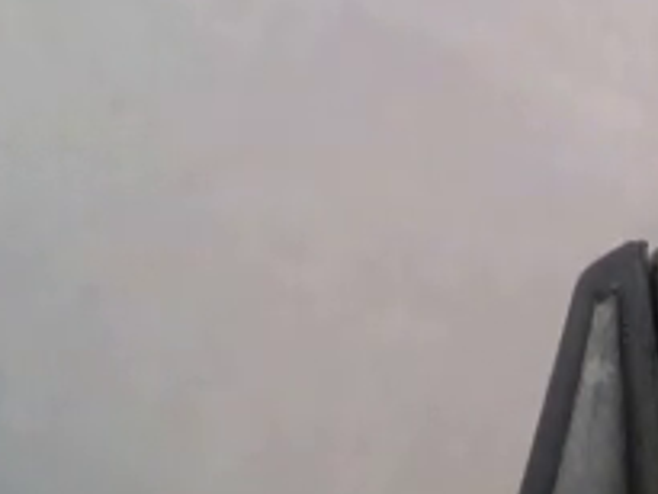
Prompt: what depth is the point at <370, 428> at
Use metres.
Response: 0.422m

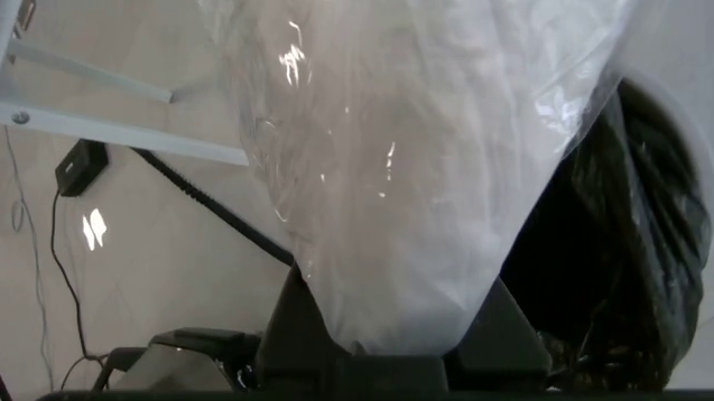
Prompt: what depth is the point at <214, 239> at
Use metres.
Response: 0.786m

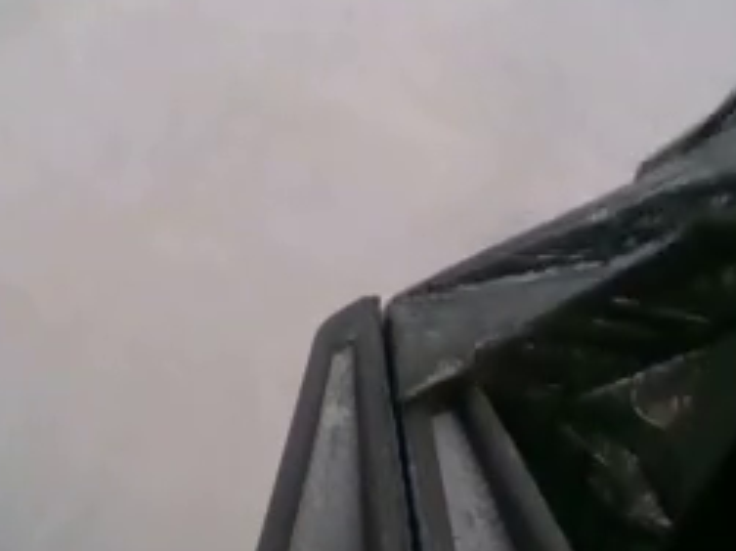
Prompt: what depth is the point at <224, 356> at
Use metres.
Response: 0.444m

